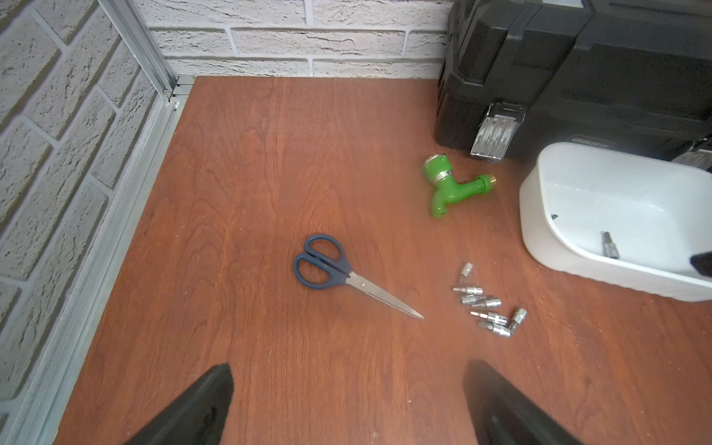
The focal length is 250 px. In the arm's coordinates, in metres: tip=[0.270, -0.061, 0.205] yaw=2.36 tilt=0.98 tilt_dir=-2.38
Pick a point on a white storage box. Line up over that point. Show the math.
White storage box: at (540, 231)
Going straight down, the gripper lands at: (344, 374)
Error right in the picture ~ 0.235 m
Error up in the picture ~ 0.140 m
Picture right, in the arm's axes = (cos(yaw), sin(yaw)) = (cos(2.36), sin(2.36)) = (-0.710, 0.704)
Picture up, in the arm's axes = (-sin(yaw), cos(yaw)) = (-0.704, -0.710)
Move = error right * picture right + error up * picture up = 0.235 * (-0.710, 0.704) + 0.140 * (-0.704, -0.710) = (-0.265, 0.066) m
Goal = tip + move = (0.270, -0.061) + (-0.265, 0.066) = (0.005, 0.005) m
Length of the move = sqrt((-0.265)**2 + 0.066**2) = 0.273 m
Lined up already (within 0.02 m)? 0.273 >= 0.02, so no
